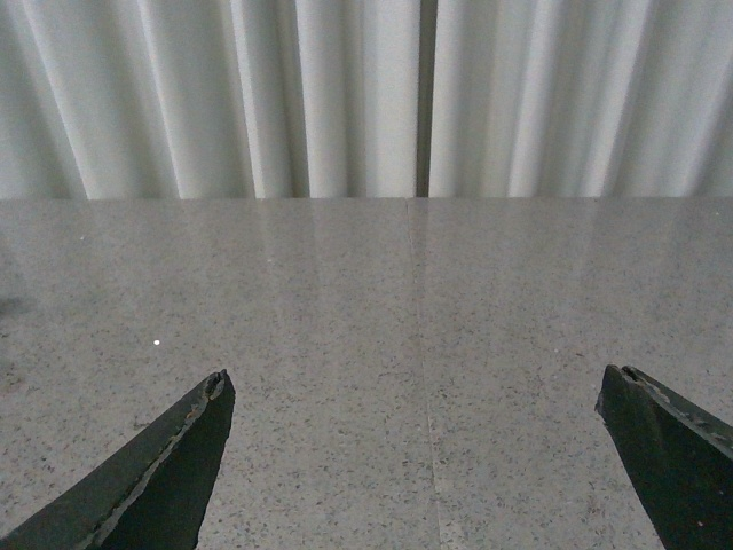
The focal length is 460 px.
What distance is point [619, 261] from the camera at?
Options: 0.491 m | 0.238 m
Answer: 0.491 m
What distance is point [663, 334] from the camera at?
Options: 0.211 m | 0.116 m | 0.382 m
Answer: 0.382 m
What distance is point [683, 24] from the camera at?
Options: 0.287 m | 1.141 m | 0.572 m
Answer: 0.572 m
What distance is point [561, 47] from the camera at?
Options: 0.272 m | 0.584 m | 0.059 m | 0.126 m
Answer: 0.584 m
